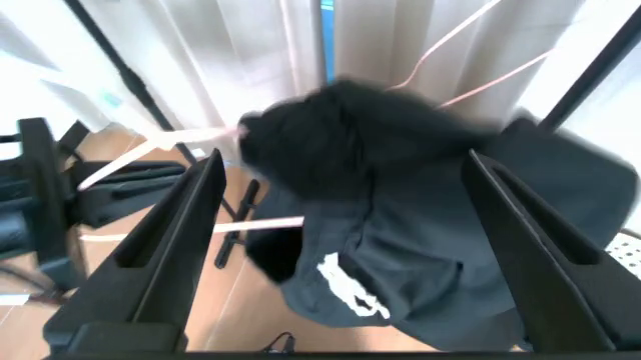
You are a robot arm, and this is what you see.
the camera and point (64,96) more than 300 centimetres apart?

no

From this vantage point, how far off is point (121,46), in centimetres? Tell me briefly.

Looking through the camera, point (121,46) is about 91.0 centimetres away.

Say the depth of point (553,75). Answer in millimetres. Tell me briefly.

From the viewpoint of this photo, point (553,75) is 524 millimetres away.

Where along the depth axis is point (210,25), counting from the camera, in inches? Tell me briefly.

Point (210,25) sits 29.0 inches from the camera.

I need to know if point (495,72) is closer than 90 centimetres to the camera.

yes

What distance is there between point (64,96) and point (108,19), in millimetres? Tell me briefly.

Taking depth into account, point (64,96) and point (108,19) are 891 millimetres apart.

